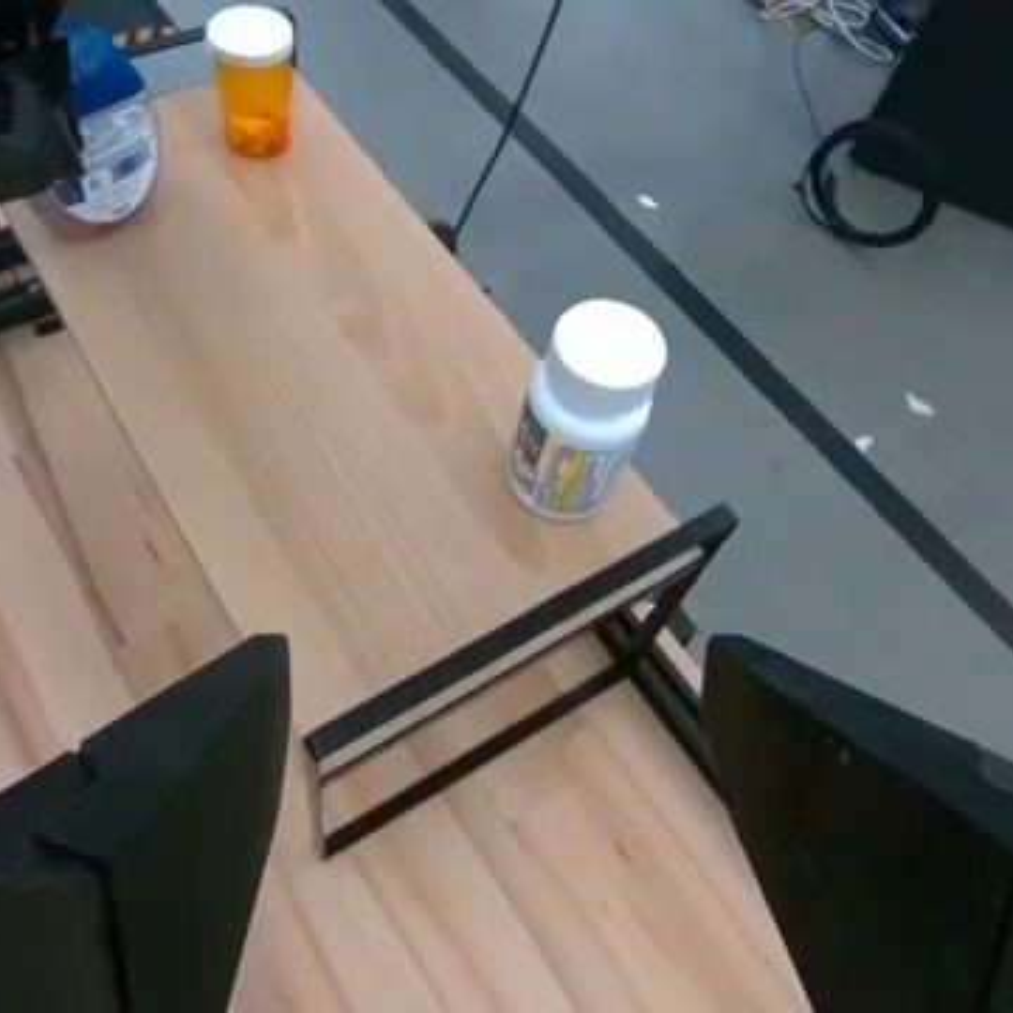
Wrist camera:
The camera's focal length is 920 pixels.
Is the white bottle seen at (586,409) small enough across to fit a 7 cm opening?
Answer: yes
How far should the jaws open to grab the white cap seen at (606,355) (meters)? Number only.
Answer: 0.045
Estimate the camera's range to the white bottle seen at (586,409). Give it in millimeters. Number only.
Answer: 351
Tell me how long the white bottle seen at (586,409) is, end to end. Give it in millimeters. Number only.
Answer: 97
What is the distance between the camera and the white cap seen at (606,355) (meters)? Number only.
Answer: 0.344
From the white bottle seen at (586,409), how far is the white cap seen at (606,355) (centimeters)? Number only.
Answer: 2.2
